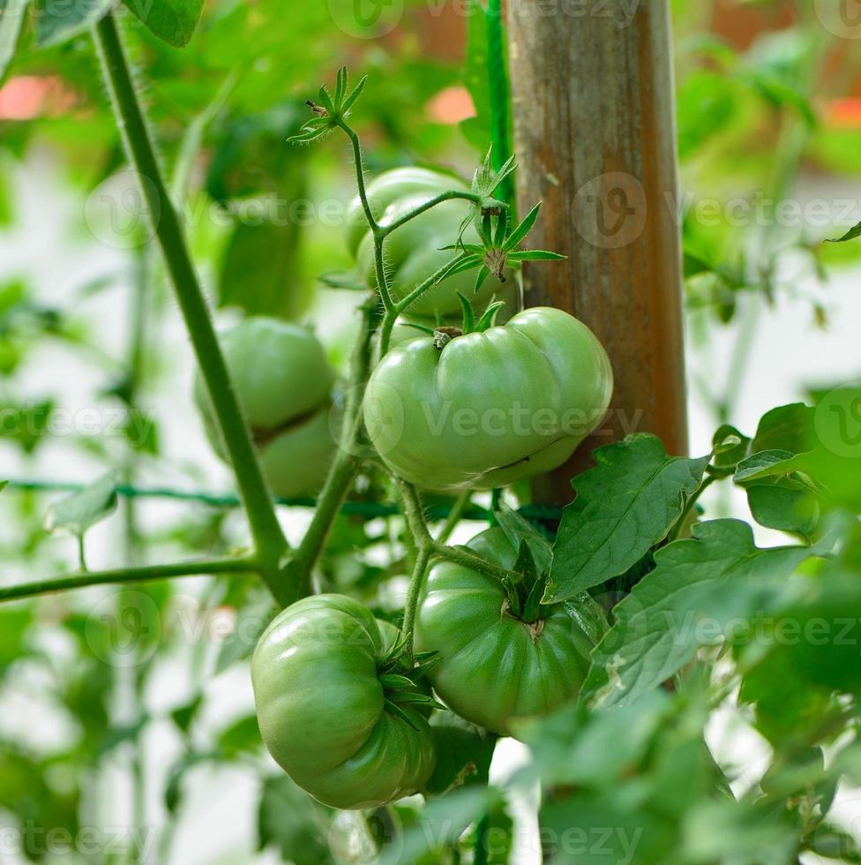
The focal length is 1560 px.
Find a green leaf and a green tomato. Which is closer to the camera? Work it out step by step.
Green leaf: pixel (686, 606), depth ≈ 45.6 cm
Green tomato: pixel (490, 402), depth ≈ 50.6 cm
Comparison: 45.6 < 50.6
Answer: green leaf
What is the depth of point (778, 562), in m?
0.460
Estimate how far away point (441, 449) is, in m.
0.513
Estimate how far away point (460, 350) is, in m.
0.513
